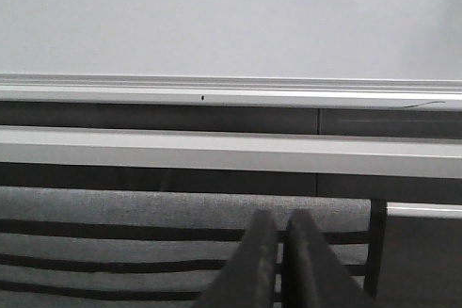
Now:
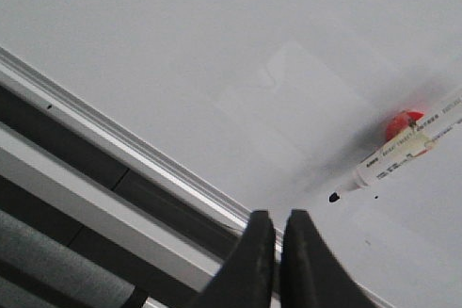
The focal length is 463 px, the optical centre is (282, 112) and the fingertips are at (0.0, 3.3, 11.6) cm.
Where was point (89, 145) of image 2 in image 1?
[266, 108]
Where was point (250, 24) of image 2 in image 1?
out of view
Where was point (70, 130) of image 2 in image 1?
[237, 106]
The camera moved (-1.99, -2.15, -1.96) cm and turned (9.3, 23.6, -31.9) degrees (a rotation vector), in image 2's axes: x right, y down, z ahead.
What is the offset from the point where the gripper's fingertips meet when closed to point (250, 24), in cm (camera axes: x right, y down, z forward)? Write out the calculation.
Match in image 1: out of view, so can't triangulate
Estimated depth ≈ 25.2 cm
Right of the camera = (x - centre x) * depth / focal length = (250 - 282) * 25.2 / 463 = -1.7 cm
Down from the camera = (y - centre y) * depth / focal length = (24 - 112) * 25.2 / 463 = -4.8 cm
From the fingertips = (right, down, depth) - fingertips = (-1.7, -4.8, 25.2) - (0.0, 3.3, 11.6) = (-1.7, -8.1, 13.6) cm
Would closing now pinch that exact spot? no
